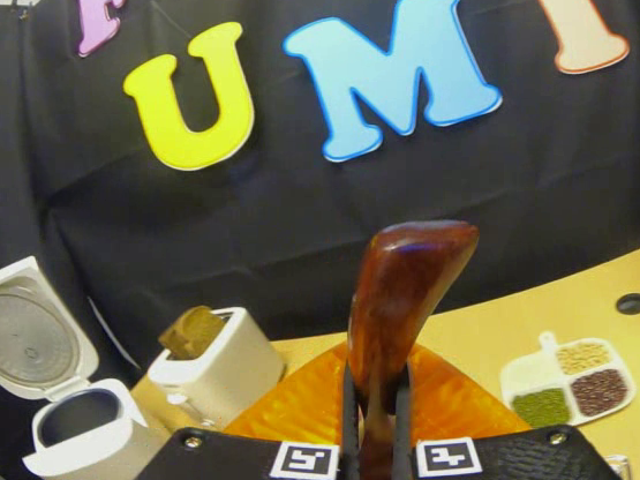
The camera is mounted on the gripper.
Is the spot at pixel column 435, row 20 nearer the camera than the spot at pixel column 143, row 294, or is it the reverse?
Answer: The spot at pixel column 435, row 20.
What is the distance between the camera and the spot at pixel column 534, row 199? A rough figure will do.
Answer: About 58 centimetres.
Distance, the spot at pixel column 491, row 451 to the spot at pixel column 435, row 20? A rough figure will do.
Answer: About 69 centimetres.
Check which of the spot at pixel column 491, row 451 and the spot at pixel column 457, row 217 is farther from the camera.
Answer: The spot at pixel column 457, row 217.
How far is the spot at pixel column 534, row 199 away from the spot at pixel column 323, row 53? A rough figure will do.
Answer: About 49 centimetres.
